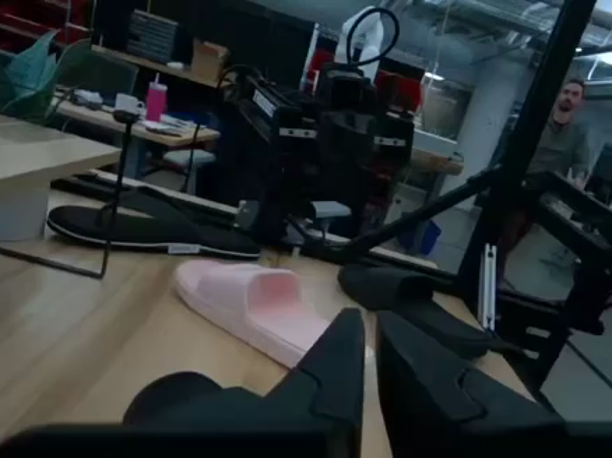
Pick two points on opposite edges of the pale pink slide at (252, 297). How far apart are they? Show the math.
Physical size ≈ 7.8 cm
Edges: (231, 333), (269, 268)
Apparent size = sqrt((269 - 231)^2 + (333 - 268)^2) = 75 px
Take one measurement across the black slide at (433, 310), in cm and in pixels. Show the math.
Physical size ≈ 27.9 cm
Edges: (345, 266), (515, 352)
Apparent size = sqrt((515 - 345)^2 + (352 - 266)^2) = 191 px
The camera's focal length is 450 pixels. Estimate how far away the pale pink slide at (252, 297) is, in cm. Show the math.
Distance = focal length * physical size / apparent size = 450 * 7.8 / 75 = 46.8 cm
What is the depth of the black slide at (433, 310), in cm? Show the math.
Distance = focal length * physical size / apparent size = 450 * 27.9 / 191 = 65.7 cm
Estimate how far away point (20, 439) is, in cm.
3.5
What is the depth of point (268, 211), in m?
0.754
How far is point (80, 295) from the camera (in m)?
0.459
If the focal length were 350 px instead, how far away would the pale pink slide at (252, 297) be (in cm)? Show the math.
Distance = focal length * physical size / apparent size = 350 * 7.8 / 75 = 36.4 cm
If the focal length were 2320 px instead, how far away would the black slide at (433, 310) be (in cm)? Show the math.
Distance = focal length * physical size / apparent size = 2320 * 27.9 / 191 = 338.9 cm
